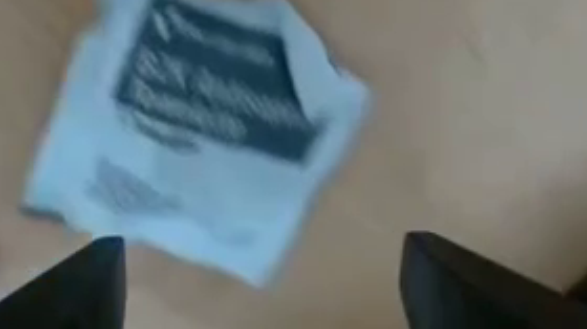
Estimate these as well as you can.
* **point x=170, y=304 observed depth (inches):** 5.3
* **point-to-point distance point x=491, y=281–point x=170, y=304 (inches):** 2.7
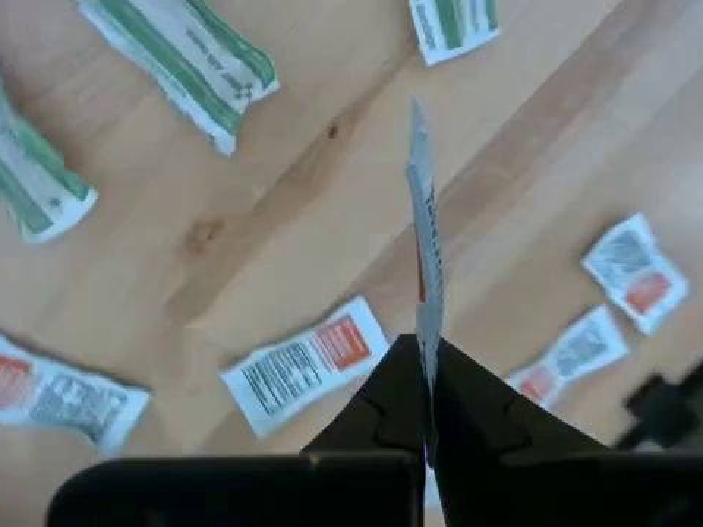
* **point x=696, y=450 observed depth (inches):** 10.0
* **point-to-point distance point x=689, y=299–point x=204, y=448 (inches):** 9.4
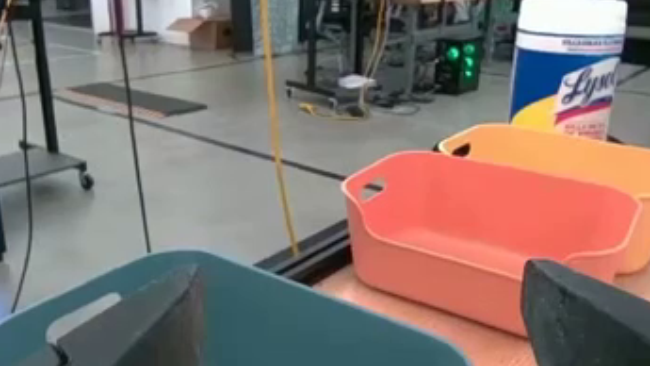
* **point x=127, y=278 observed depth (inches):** 13.2
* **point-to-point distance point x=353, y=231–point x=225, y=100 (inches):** 138.9
